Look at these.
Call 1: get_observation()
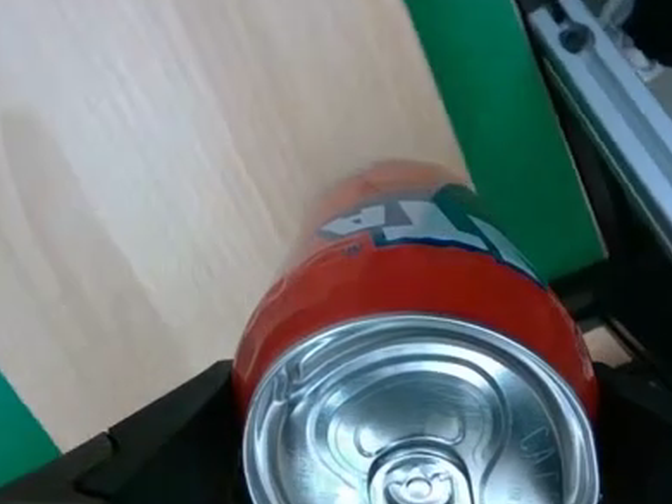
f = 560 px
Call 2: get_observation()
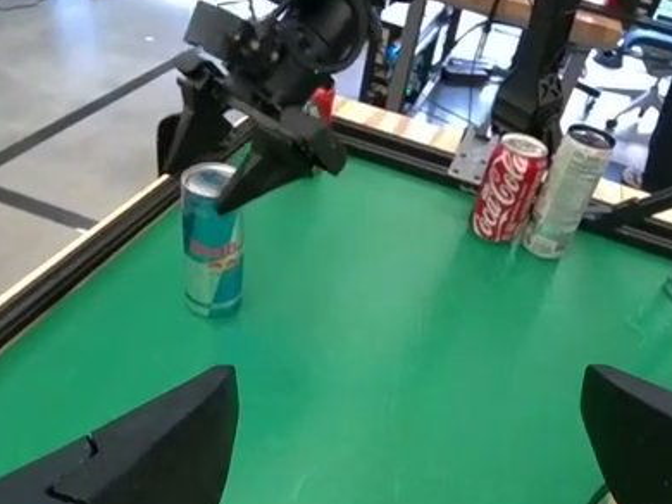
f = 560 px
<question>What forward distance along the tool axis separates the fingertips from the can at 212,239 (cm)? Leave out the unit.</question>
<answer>35.3</answer>
